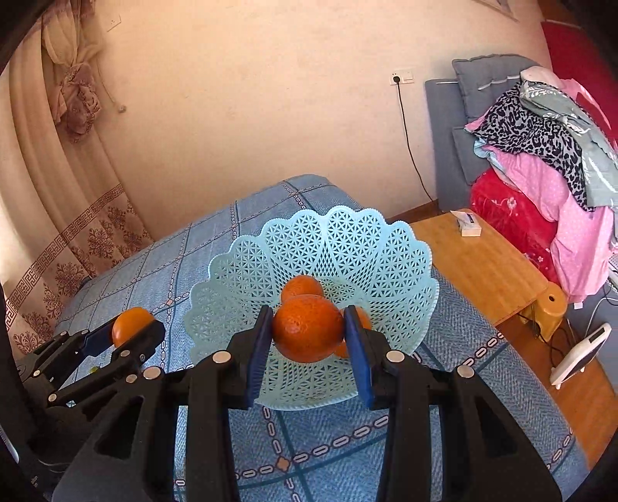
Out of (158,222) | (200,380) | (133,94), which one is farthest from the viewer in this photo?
(158,222)

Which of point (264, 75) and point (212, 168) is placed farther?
point (212, 168)

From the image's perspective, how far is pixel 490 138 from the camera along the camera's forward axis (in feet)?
2.669

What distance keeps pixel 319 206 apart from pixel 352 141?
0.909 m

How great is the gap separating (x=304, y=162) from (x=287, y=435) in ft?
3.734

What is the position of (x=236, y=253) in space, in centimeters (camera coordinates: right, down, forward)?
(-7.8, 0.0, 25.7)

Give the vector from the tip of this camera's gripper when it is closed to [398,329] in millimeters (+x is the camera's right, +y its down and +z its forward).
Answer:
(67, 21, 32)

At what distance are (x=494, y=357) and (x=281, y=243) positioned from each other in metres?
0.250

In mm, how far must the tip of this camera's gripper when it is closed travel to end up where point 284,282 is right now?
139

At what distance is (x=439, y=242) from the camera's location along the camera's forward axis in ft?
2.800

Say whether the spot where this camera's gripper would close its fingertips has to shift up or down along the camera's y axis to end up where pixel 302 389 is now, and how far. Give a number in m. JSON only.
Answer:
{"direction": "down", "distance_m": 0.058}

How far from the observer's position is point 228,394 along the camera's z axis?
64 mm

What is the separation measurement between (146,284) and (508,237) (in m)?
1.365

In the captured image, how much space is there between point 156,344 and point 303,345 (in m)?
0.115

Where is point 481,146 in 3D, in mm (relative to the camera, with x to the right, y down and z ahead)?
(896, -548, 884)

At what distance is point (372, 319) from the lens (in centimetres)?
19.7

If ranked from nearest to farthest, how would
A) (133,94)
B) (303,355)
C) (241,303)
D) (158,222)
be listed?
(303,355), (241,303), (133,94), (158,222)

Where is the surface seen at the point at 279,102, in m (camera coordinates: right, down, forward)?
(-0.125, -0.692, 0.929)

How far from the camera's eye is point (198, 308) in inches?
7.68

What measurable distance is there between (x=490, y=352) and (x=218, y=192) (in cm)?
117.9

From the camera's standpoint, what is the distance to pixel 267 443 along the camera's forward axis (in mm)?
137

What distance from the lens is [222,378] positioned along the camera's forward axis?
0.225ft

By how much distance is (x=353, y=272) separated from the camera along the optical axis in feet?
0.811

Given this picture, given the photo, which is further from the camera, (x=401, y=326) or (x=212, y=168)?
(x=212, y=168)

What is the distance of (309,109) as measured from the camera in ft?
3.193

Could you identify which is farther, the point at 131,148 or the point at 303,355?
the point at 131,148

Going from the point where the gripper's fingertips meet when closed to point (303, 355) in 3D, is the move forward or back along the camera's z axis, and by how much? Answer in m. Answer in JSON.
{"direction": "back", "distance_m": 0.023}
